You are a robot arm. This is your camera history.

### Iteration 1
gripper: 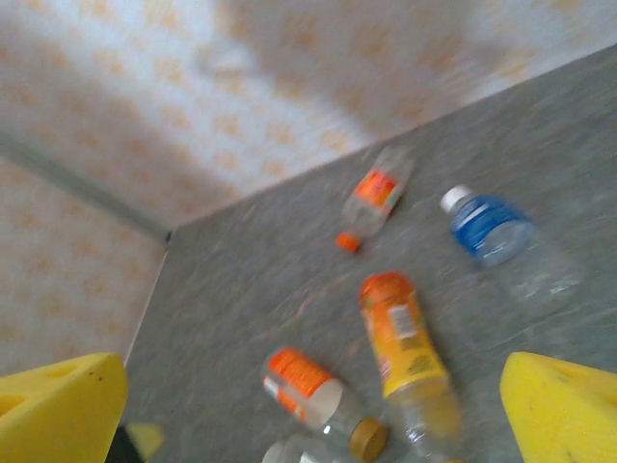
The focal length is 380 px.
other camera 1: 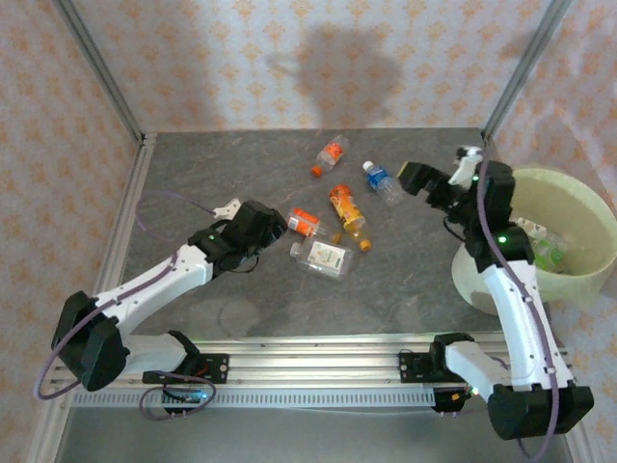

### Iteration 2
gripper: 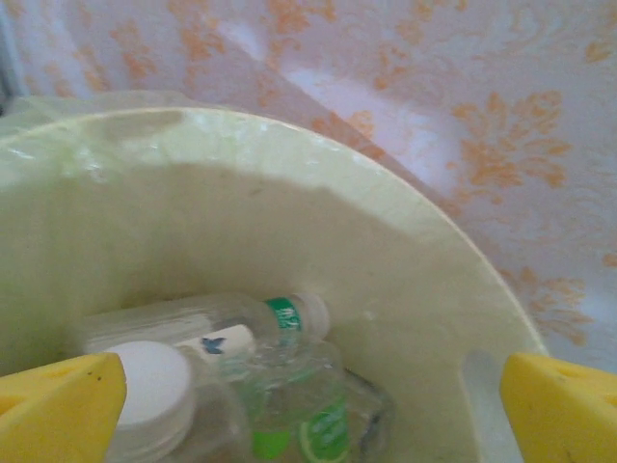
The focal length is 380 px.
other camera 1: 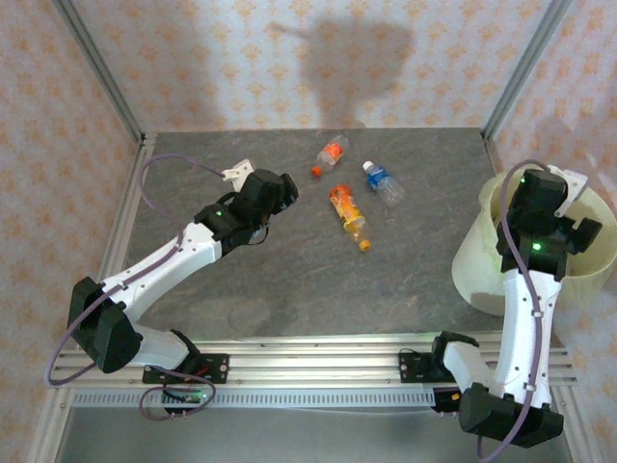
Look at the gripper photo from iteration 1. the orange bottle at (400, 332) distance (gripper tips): 30.0 cm
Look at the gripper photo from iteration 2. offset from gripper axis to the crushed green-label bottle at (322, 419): 0.5 cm right, 9.8 cm down
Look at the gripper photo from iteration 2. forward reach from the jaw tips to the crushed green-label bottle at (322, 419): 5.9 cm
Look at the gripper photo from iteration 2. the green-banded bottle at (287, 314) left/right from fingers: 1.8 cm left
